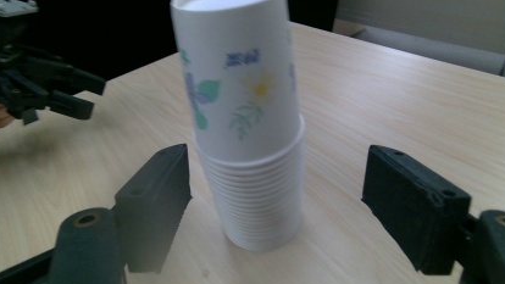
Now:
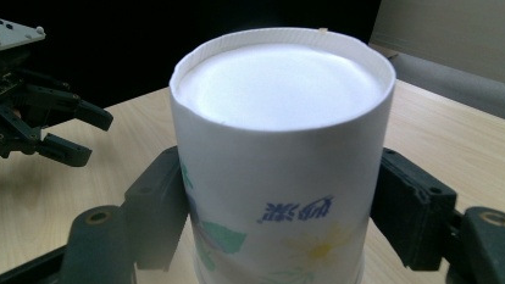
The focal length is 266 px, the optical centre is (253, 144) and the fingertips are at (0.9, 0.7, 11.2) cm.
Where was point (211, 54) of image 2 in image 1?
out of view
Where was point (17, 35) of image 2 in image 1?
[15, 6]
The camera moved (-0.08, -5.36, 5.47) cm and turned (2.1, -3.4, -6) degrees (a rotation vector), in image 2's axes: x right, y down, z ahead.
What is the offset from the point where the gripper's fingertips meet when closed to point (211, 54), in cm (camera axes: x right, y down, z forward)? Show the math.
Match in image 1: out of view, so can't triangulate
Depth ~ 7.8 cm
Right of the camera = (x - centre x) * depth / focal length = (211 - 253) * 7.8 / 266 = -1.2 cm
Down from the camera = (y - centre y) * depth / focal length = (54 - 144) * 7.8 / 266 = -2.6 cm
Offset = (right, down, depth) - fingertips = (-1.2, -2.6, 7.8) - (0.9, 0.7, 11.2) = (-2.1, -3.3, -3.4) cm
If I closed now, would that point be between the fingertips? no
